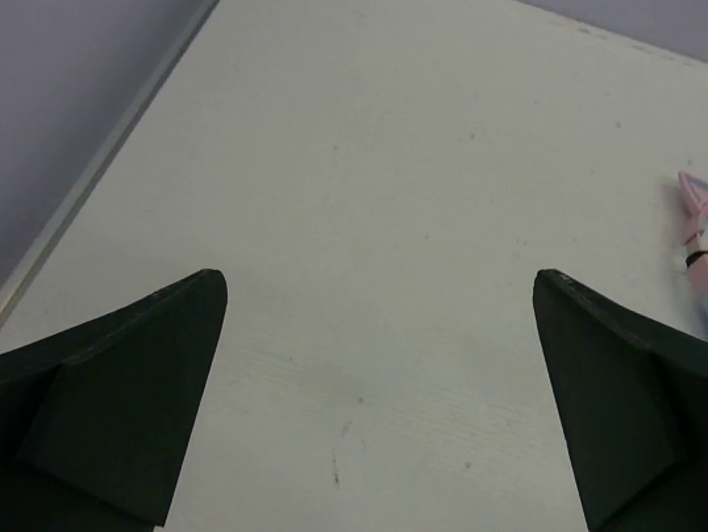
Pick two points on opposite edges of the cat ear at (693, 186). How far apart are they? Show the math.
Physical size ≈ 3.6 cm
Endpoints: (682, 172), (705, 201)
Size in the image = √((705 − 682)² + (201 − 172)²) = 37 px
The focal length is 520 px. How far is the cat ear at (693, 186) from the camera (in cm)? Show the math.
Depth = focal length × physical size ÷ size in the image = 520 × 3.6 ÷ 37 = 50.6 cm
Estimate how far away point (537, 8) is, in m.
0.619
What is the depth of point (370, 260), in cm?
42.9
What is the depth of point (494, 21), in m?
0.592
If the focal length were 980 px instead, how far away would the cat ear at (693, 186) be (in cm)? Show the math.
Depth = focal length × physical size ÷ size in the image = 980 × 3.6 ÷ 37 = 95.4 cm
